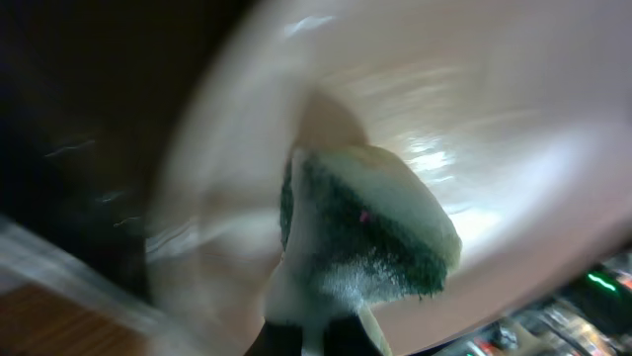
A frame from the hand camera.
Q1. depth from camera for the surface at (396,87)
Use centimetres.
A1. 9.1 centimetres

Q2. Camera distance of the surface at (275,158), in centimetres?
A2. 9.1 centimetres

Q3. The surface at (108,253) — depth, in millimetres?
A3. 102 millimetres

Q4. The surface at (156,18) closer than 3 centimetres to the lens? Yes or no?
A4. no

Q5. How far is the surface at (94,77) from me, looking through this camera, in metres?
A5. 0.069 metres

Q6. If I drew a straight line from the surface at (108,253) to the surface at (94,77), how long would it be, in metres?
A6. 0.060 metres

